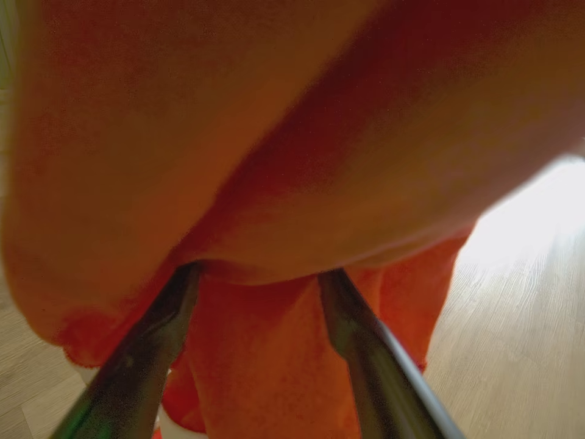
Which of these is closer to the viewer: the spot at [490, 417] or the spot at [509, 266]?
spot at [490, 417]

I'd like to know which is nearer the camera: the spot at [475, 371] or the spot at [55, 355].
spot at [55, 355]

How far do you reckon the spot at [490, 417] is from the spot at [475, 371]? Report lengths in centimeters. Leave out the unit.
11.0

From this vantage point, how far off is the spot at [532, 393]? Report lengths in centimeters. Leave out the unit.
77.0

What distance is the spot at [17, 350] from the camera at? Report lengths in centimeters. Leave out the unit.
52.3

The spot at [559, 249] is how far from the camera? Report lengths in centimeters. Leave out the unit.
143.3

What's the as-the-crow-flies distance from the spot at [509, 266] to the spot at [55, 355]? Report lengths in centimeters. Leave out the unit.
145.4

